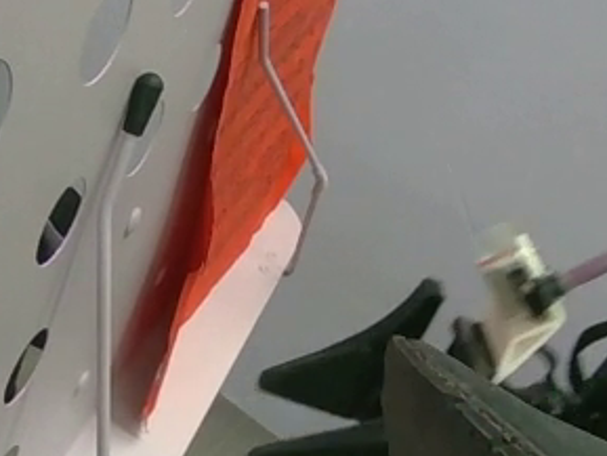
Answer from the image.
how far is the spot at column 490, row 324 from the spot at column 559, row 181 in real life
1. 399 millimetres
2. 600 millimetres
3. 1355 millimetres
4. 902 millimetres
1

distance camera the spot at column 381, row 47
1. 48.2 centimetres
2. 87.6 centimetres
2

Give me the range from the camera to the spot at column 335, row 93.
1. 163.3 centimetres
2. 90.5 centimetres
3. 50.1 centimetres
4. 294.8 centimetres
2

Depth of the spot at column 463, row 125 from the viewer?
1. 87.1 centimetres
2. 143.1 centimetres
1

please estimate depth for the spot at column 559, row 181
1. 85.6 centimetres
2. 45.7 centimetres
1

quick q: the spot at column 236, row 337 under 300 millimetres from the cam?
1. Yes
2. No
2

